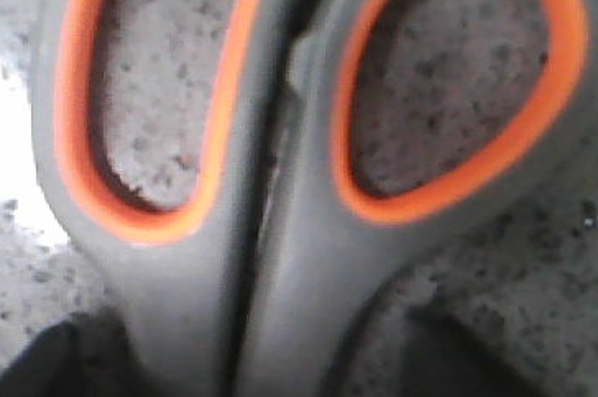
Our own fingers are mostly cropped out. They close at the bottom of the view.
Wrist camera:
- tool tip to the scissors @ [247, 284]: 0.5 in
